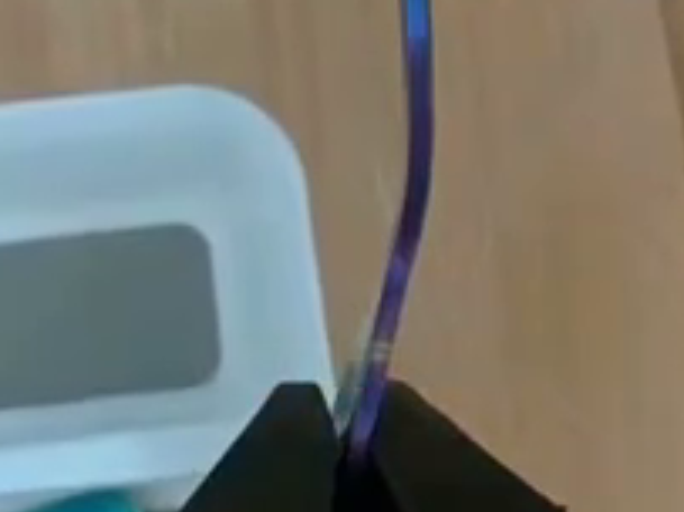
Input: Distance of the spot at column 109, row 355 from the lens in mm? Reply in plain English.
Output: Close to 229 mm.
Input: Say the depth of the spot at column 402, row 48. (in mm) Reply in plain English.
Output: 247 mm or so.
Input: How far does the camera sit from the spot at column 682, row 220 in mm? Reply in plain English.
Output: I'd estimate 249 mm.
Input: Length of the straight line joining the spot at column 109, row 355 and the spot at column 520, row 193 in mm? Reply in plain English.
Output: Straight line: 97 mm.
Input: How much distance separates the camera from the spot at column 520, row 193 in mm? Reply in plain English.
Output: 246 mm, roughly.
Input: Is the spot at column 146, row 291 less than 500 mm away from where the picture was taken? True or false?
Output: True.
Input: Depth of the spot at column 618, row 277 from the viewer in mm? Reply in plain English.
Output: Around 245 mm.
